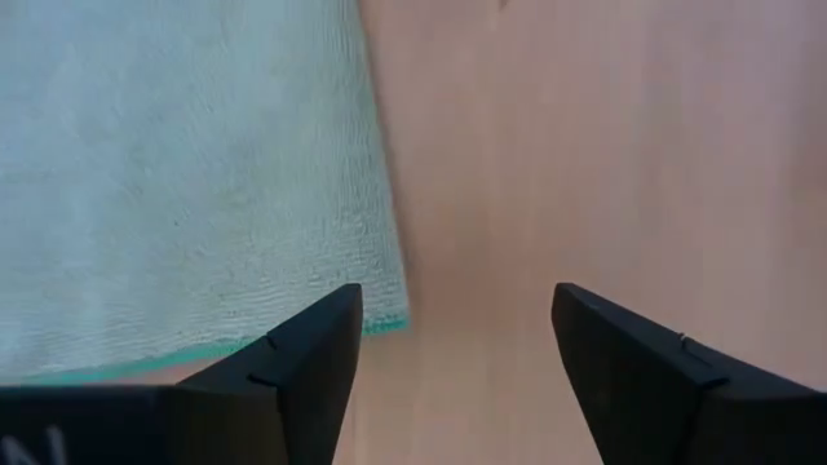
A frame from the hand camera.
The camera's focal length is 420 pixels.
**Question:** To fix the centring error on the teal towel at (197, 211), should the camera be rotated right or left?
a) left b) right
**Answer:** a)

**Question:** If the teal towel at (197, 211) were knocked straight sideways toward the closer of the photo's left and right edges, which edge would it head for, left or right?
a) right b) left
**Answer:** b)

